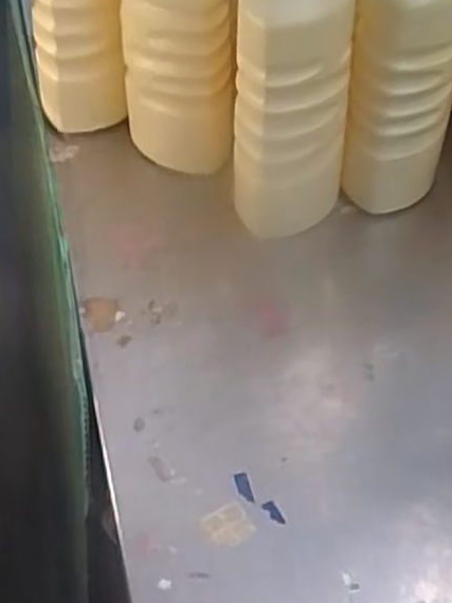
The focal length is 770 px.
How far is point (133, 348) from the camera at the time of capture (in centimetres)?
49.5

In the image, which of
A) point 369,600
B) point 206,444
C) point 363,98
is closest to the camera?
point 369,600

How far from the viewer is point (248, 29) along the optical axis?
457 millimetres

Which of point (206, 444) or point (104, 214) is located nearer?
point (206, 444)

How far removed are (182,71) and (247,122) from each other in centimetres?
7.4

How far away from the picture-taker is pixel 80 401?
1.544 feet

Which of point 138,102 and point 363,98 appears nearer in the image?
point 363,98

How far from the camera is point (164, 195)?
58.6cm

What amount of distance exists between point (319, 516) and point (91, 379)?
0.156 m

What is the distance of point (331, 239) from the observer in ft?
1.860

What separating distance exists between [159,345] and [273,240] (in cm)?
12.1

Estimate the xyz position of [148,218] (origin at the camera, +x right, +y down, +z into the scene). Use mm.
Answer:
(-56, -62, 574)

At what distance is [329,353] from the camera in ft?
1.637

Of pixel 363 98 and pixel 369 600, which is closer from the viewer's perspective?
pixel 369 600

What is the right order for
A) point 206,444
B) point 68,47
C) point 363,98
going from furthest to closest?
point 68,47 > point 363,98 > point 206,444

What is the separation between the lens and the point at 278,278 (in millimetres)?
542

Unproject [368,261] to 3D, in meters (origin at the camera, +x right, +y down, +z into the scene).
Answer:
(0.105, -0.029, 0.560)

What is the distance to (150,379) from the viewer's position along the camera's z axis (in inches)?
18.81

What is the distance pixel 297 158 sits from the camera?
20.13 inches

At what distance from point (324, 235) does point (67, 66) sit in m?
0.227

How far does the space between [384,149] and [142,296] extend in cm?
19.5

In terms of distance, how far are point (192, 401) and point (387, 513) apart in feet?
0.436

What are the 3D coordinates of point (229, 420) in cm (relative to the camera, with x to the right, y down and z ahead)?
(0.2, 7.0, 46.1)
